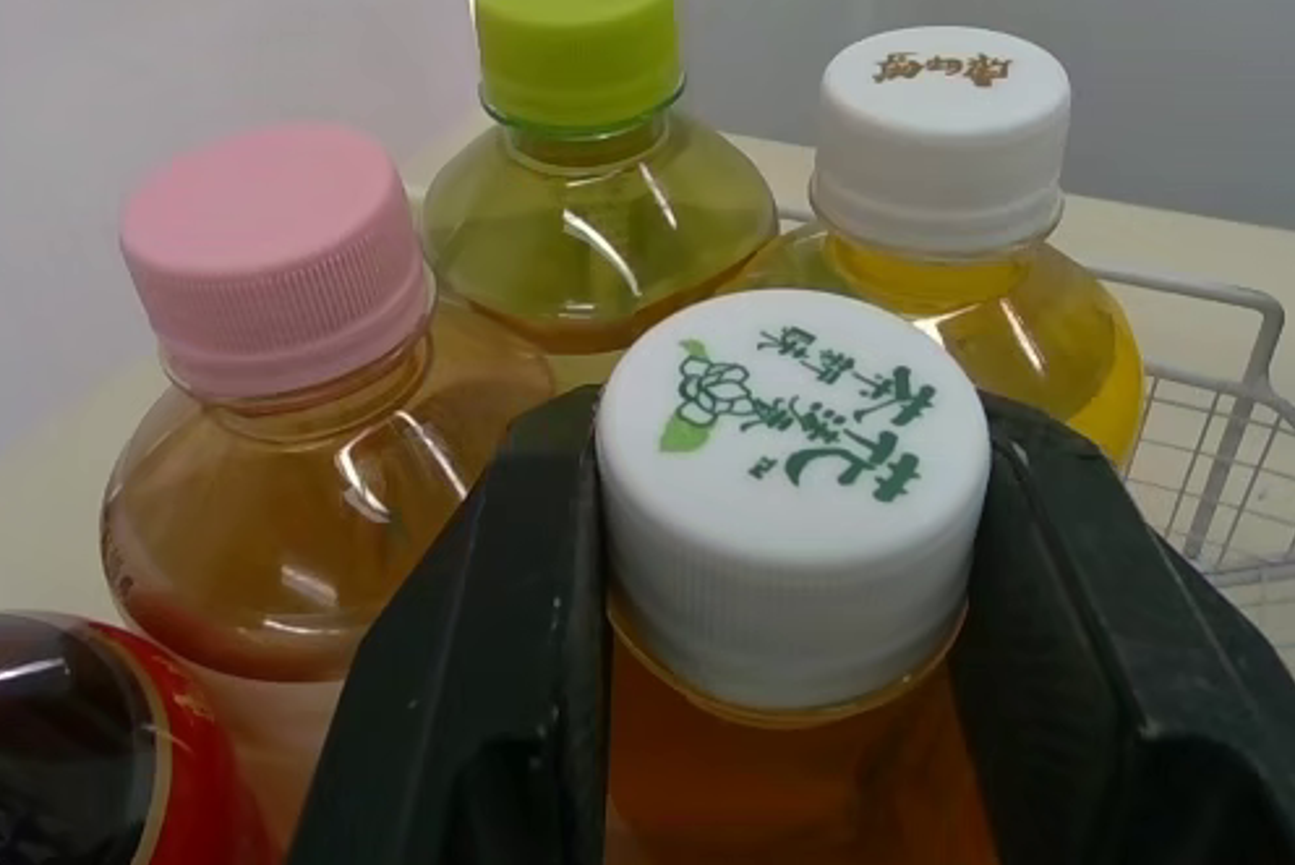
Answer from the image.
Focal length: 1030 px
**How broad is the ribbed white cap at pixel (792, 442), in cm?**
2.8 cm.

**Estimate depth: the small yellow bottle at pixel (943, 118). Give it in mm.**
110 mm.

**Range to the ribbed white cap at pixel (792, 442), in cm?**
7.9 cm.

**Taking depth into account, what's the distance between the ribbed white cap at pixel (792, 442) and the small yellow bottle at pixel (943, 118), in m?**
0.048 m.

